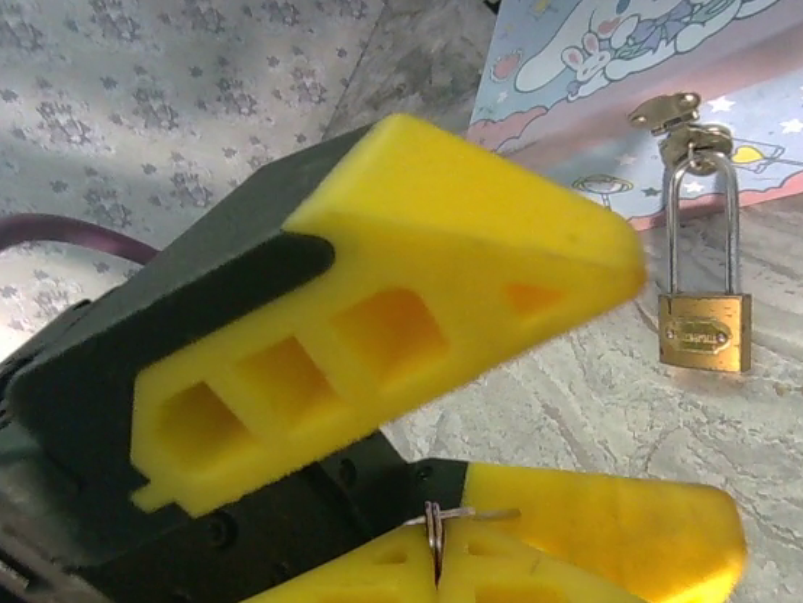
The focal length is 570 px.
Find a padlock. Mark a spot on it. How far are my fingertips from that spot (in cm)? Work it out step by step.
Where the fingertips would meet: pixel (437, 554), depth ≈ 9.3 cm
Padlock: pixel (705, 328), depth ≈ 18.9 cm
Ahead = object depth − fingertip depth = 18.9 − 9.3 = 9.6 cm
Right of the fingertips ≈ 9.1 cm
Down from the fingertips ≈ -3.9 cm
Total distance = √(ahead² + right² + down²) = √(9.6² + 9.1² + (-3.9)²) = 13.8 cm
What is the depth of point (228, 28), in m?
0.612
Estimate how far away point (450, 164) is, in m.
0.066
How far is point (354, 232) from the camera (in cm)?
5.4
